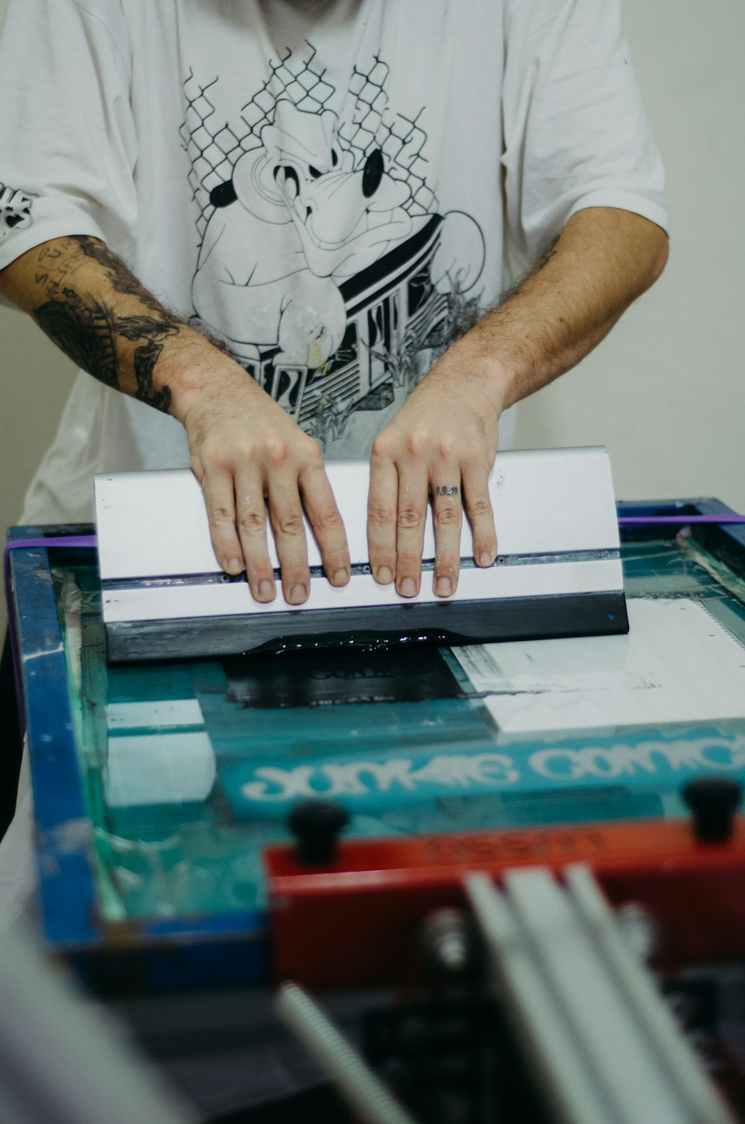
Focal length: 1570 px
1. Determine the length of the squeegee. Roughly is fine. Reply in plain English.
Somewhere around 390 mm.
